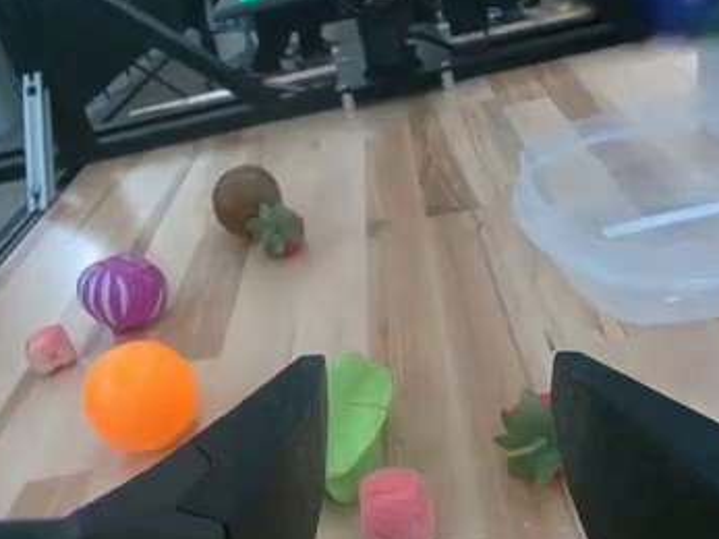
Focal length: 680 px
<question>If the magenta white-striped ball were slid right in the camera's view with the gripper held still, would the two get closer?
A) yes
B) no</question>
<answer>A</answer>
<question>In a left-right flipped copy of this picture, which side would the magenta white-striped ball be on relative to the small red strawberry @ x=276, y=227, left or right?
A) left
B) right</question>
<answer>B</answer>
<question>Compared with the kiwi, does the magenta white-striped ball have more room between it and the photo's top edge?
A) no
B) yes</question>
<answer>B</answer>
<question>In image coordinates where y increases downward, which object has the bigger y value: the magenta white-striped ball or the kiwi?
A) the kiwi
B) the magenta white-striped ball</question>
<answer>B</answer>
